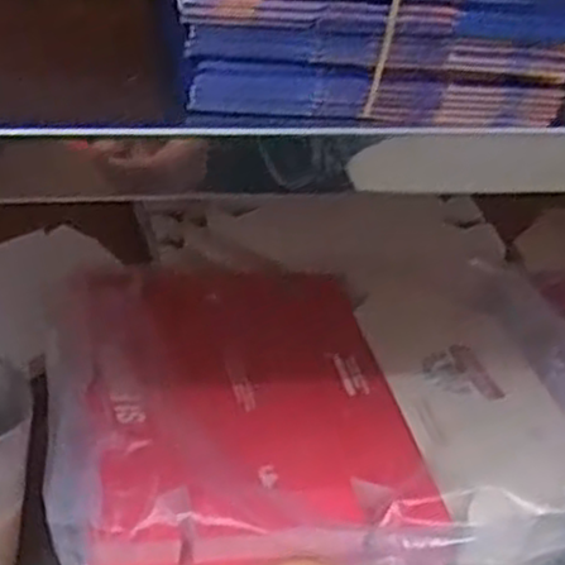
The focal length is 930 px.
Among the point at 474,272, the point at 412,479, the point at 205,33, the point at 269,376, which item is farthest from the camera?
the point at 474,272

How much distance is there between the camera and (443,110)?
41.6 centimetres

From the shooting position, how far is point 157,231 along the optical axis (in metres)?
0.929

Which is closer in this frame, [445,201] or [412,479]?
[412,479]

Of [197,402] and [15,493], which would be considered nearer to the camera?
[15,493]

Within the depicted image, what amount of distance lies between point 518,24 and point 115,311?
40.3 centimetres

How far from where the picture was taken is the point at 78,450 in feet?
2.000

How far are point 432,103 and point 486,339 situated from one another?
0.403m

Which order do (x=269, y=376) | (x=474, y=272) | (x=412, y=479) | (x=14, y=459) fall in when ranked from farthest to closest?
(x=474, y=272)
(x=269, y=376)
(x=412, y=479)
(x=14, y=459)

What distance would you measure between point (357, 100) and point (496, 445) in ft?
1.169

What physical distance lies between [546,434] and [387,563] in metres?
0.184

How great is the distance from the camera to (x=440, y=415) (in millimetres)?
699

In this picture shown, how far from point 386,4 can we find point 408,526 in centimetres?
33.1

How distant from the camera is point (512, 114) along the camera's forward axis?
42.3 centimetres

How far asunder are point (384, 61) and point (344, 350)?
1.177 feet

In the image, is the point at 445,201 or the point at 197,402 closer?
the point at 197,402

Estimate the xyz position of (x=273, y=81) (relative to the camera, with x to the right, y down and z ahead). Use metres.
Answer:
(-0.004, -0.082, 0.392)

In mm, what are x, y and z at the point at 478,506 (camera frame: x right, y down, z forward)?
(126, 146, 607)

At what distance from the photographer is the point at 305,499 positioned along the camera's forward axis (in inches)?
23.30

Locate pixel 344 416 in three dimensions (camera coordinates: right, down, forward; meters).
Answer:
(0.045, 0.098, 0.677)

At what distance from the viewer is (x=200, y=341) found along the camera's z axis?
2.326ft

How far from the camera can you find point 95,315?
0.702 m

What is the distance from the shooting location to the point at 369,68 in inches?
15.58
